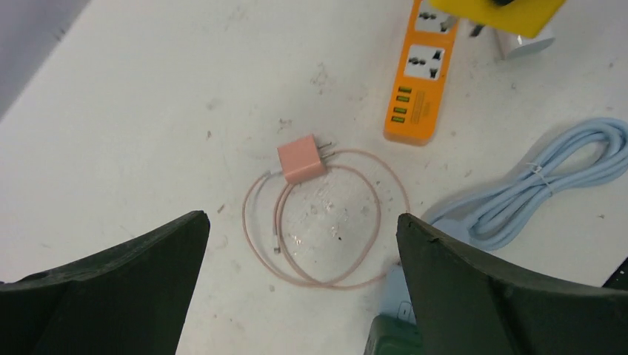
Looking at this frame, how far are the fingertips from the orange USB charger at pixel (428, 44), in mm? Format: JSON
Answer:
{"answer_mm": 264}
